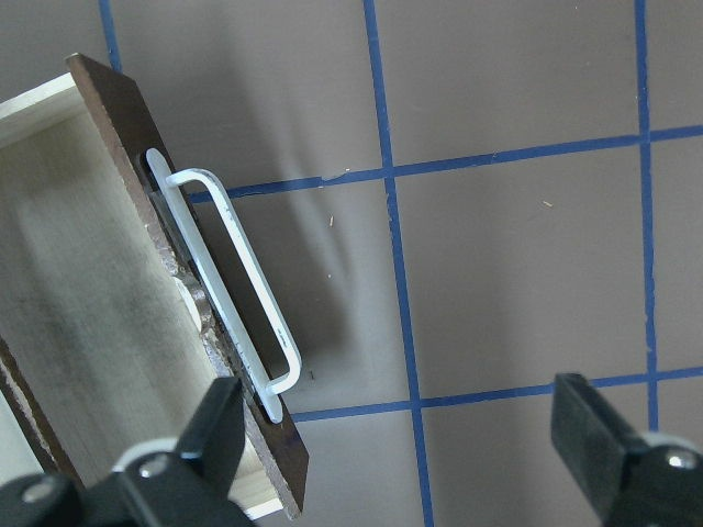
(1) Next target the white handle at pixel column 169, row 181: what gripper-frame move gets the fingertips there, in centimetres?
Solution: left: 13.8 / up: 5.3 / forward: 18.3
